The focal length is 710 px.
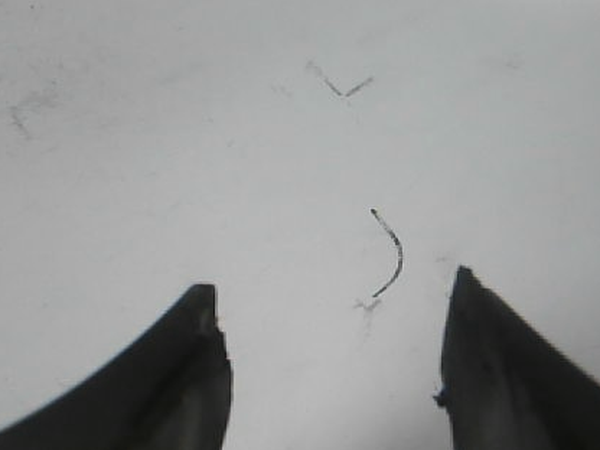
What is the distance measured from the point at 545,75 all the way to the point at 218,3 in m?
0.175

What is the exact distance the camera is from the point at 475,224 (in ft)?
1.076

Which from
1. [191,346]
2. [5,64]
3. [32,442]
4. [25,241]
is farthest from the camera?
[5,64]

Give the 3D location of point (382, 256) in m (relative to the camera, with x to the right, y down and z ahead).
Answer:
(0.039, 0.014, 0.329)

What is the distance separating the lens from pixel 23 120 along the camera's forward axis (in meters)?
0.367

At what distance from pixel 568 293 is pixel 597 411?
24.9cm

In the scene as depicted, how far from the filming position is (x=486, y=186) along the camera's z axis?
33.3 centimetres

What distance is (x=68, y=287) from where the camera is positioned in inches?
13.37

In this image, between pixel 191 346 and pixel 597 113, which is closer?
pixel 191 346

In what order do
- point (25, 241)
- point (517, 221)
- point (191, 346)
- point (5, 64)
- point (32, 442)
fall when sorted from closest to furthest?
point (32, 442) → point (191, 346) → point (517, 221) → point (25, 241) → point (5, 64)

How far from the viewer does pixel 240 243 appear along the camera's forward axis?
1.107ft

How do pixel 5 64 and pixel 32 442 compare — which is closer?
pixel 32 442

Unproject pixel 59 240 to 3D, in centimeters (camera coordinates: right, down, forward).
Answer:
(-11.4, 0.7, 34.7)

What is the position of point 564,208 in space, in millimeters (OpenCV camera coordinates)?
(124, -8, 326)

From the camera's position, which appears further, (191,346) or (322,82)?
(322,82)

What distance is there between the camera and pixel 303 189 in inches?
13.44

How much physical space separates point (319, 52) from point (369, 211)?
0.090 meters

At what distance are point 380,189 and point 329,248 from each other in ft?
0.123

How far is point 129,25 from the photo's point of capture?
376 mm

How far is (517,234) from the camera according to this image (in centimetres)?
32.5

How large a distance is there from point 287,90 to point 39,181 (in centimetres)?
13.0

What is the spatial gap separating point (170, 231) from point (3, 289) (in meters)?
0.080

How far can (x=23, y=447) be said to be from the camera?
0.247 ft
